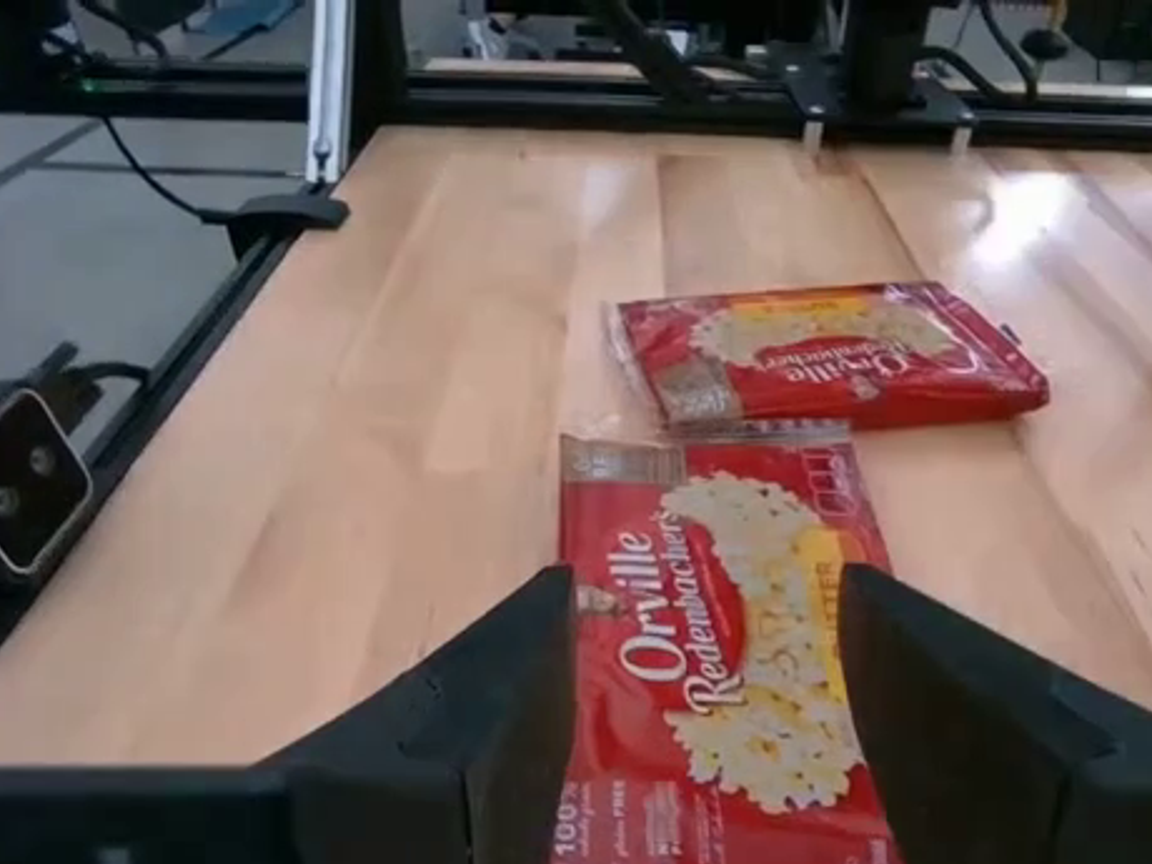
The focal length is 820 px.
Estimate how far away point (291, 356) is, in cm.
34.3
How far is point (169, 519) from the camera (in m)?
0.266
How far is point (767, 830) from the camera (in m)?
0.184
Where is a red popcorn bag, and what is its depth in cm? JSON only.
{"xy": [872, 354], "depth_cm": 33.4}
